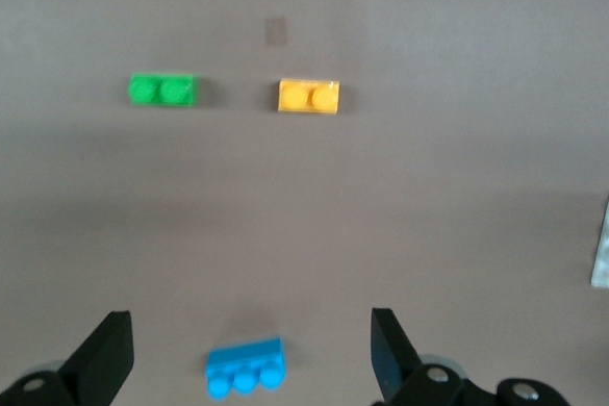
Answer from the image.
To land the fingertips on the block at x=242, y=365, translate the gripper one inch left, eight inches down and twelve inches forward.
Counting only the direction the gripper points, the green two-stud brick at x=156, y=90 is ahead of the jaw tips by ten inches.
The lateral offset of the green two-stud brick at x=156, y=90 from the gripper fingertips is five inches left.
